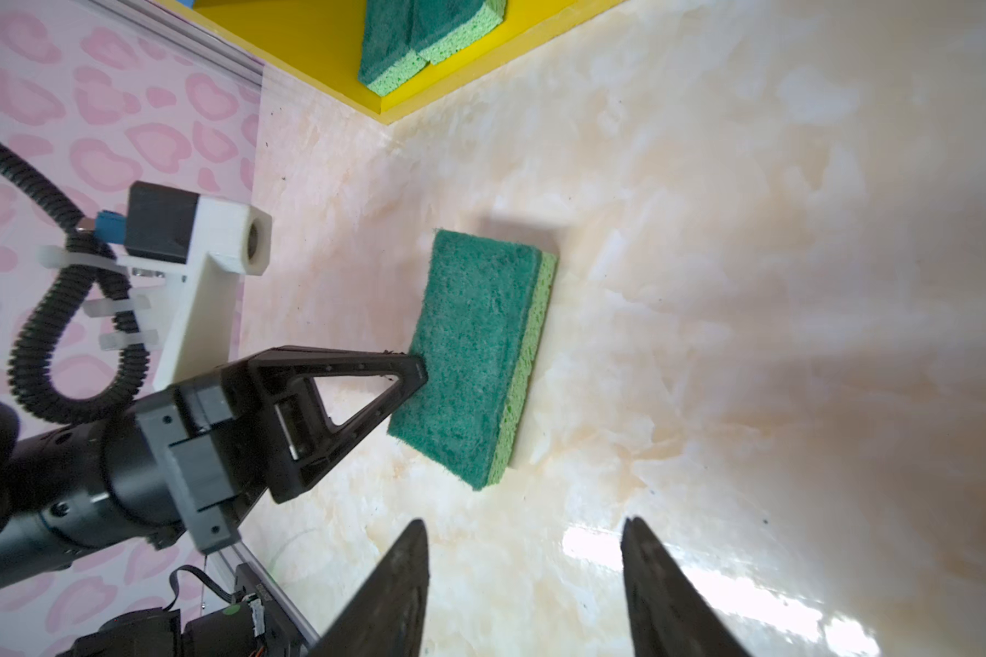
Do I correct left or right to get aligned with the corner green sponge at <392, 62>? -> left
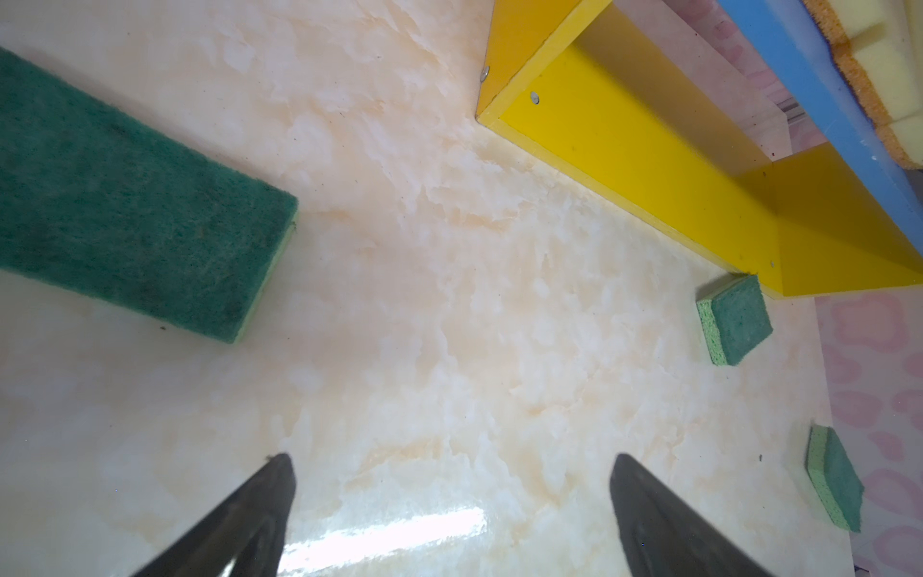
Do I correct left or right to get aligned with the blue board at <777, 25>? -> right
